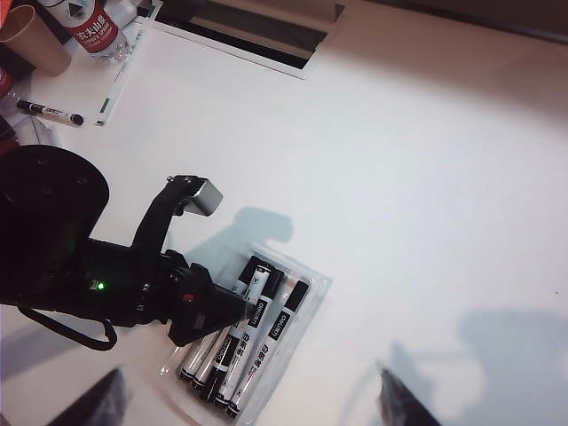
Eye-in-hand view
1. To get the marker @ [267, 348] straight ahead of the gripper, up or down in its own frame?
down
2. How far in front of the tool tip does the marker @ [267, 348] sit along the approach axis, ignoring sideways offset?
208 millimetres
